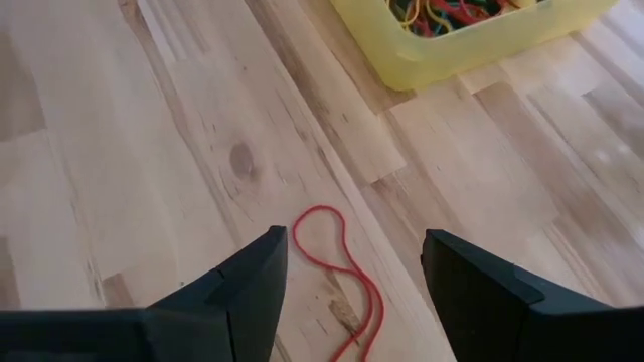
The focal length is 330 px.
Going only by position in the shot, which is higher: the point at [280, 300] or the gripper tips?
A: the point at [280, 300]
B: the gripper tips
B
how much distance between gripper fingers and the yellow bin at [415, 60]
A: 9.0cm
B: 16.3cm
B
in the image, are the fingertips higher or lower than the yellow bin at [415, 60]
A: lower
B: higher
A
